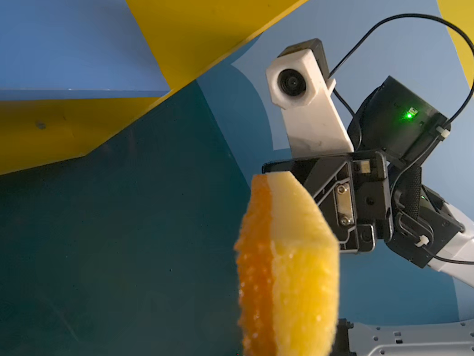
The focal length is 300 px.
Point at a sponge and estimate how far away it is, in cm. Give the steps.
Location: (289, 311)
Edges: (239, 291), (338, 285)
Apparent size = √((338 - 239)² + (291 - 285)²) = 99 px
Real size ≈ 2.7 cm
Distance from the camera = focal length × real size / apparent size = 300 × 2.7 / 99 = 8.2 cm
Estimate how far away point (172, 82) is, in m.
0.30
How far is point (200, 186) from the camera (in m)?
0.54
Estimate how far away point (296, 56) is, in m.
0.20
